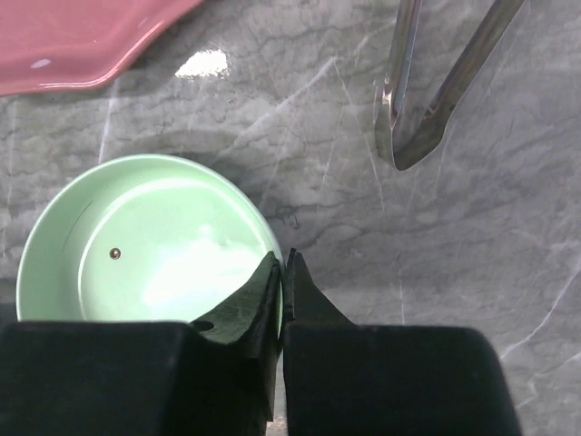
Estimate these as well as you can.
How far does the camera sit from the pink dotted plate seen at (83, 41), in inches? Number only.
5.3

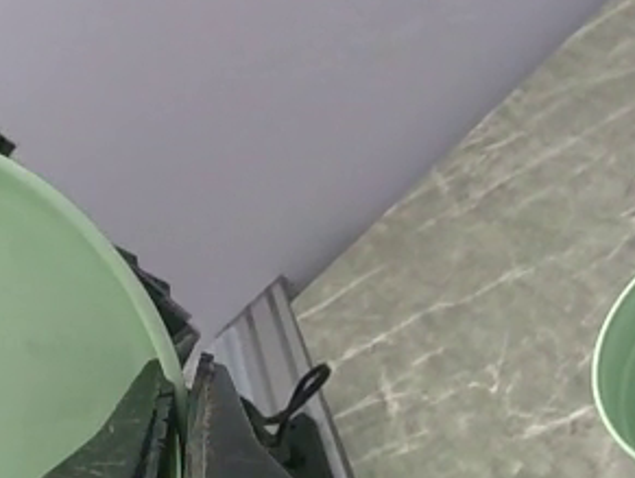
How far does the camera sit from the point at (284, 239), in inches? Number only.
32.3

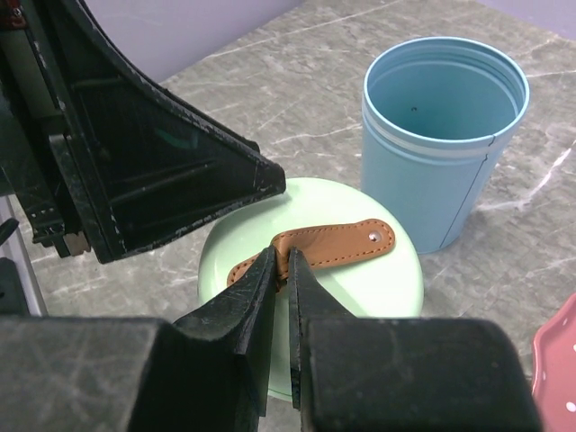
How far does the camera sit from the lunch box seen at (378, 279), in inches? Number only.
6.2

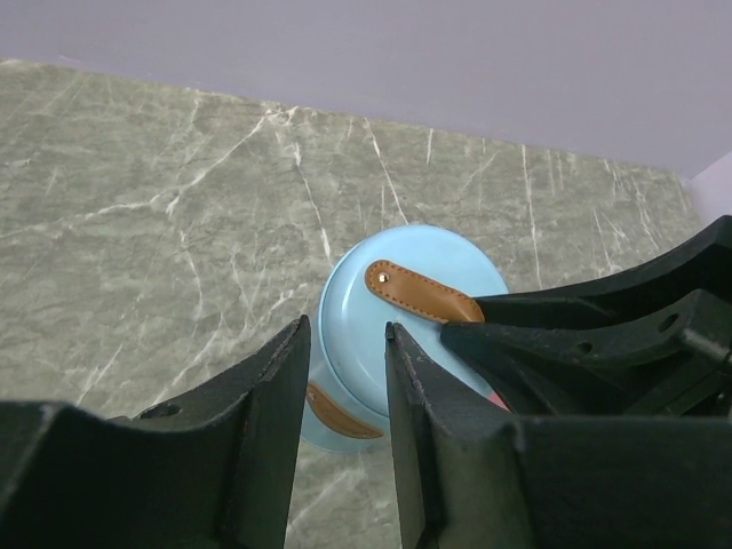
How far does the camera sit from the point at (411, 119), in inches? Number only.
22.2

